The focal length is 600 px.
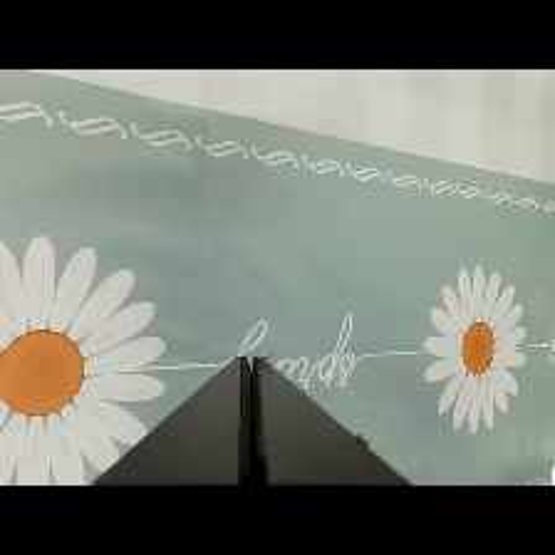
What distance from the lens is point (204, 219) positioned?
31.0 centimetres

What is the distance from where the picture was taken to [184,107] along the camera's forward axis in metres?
0.304

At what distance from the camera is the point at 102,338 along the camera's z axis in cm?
27.8

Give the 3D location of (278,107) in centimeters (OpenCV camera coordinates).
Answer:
(1.1, -10.2, 33.7)

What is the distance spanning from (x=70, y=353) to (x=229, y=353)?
85 mm

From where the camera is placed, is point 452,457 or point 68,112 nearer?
point 68,112

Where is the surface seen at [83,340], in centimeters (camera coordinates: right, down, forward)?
(-8.1, 2.5, 27.3)

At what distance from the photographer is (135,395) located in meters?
0.287

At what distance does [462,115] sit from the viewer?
430mm

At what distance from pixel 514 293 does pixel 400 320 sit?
0.129 m

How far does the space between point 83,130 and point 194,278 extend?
0.293ft

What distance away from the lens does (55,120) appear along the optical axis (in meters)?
0.267

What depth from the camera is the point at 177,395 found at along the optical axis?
0.983 ft

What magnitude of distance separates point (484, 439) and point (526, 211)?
0.183m

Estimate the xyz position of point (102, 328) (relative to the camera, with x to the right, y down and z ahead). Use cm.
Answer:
(-7.3, 1.9, 27.8)

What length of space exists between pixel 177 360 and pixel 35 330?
0.071 m

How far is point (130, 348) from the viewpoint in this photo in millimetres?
286

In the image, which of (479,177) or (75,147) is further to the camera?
(479,177)

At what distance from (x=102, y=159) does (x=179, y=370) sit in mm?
109

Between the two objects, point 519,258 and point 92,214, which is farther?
point 519,258

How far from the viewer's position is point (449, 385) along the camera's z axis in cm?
41.8
